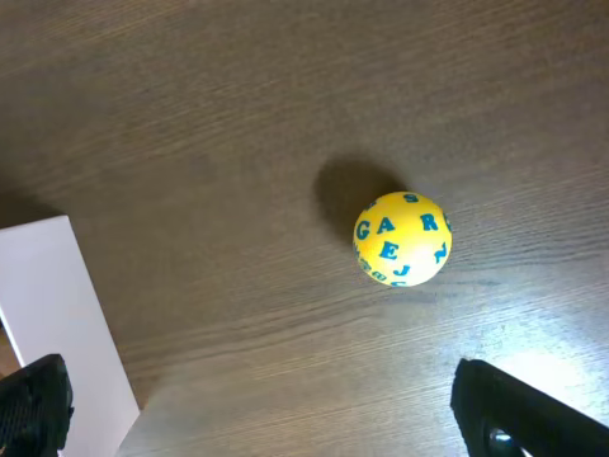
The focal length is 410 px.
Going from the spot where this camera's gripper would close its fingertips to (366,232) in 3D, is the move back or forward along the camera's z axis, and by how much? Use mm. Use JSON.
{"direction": "forward", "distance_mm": 187}

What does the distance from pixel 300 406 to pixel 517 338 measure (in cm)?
18.6

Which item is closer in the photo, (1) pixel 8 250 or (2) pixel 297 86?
(1) pixel 8 250

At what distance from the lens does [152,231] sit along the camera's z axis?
0.327m

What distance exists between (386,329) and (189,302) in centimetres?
16.4

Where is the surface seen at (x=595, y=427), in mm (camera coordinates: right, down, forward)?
(44, 30, 67)

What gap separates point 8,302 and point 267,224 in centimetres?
18.4

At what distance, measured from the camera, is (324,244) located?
33.2cm

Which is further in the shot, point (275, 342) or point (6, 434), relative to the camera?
point (275, 342)

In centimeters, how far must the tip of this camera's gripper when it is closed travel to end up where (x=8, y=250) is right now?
23.6

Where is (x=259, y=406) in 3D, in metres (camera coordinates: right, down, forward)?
(-0.040, 0.154, 0.353)

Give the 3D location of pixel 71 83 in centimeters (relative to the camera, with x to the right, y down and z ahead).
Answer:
(-18.4, -11.5, 30.8)

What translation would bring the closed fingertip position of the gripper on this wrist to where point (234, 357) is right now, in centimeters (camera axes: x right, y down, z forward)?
(-5.1, 7.5, 25.1)

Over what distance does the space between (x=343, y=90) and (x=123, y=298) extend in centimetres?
24.6

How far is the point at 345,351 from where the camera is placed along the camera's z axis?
0.347m

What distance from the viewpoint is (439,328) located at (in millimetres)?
345

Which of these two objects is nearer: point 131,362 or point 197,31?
point 197,31

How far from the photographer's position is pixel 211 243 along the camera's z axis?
1.082ft

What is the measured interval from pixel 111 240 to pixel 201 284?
0.274 ft

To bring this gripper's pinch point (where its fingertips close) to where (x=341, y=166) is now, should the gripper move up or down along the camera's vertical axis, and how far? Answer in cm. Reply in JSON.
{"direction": "up", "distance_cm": 8.2}

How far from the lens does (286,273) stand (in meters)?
0.335

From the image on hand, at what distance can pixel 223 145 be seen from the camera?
0.318 m

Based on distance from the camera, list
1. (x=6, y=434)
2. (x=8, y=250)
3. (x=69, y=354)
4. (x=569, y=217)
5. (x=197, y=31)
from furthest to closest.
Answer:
(x=569, y=217)
(x=197, y=31)
(x=69, y=354)
(x=8, y=250)
(x=6, y=434)

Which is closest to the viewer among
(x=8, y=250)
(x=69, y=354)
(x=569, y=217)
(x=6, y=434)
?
(x=6, y=434)

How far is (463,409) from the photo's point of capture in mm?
96

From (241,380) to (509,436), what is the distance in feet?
0.978

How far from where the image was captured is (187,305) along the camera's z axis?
13.29 inches
